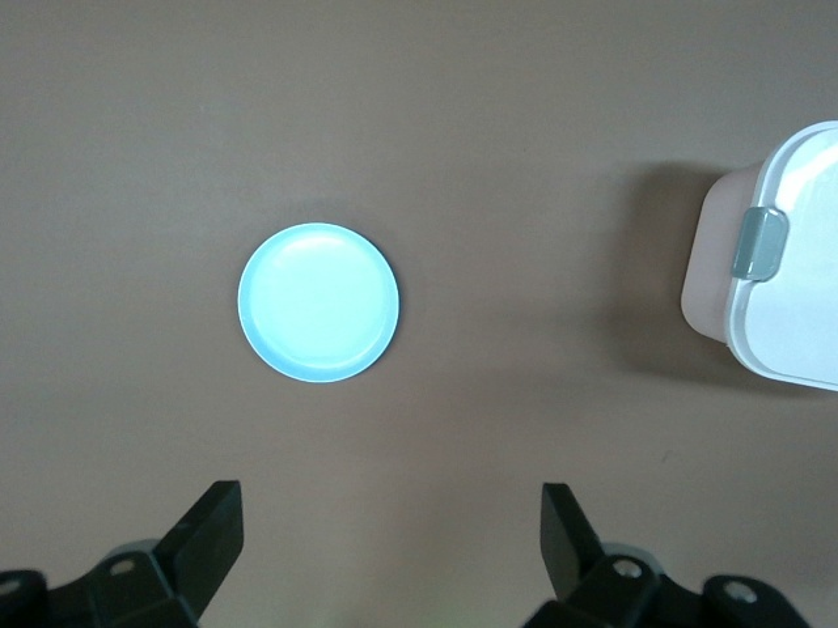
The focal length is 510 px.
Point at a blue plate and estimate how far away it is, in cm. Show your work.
Pixel: (318, 293)
Endpoints: (238, 302), (398, 302)
Apparent size = 398 − 238 = 160 px
Real size ≈ 18.6 cm
Distance from the camera = focal length × real size / apparent size = 510 × 18.6 / 160 = 59.3 cm
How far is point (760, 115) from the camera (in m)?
0.59
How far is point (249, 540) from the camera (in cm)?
64.2
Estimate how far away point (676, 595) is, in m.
0.10
